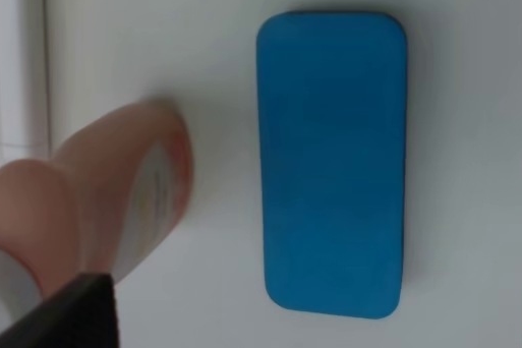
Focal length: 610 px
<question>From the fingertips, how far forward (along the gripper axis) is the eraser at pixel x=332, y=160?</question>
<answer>Approximately 9.5 centimetres.</answer>
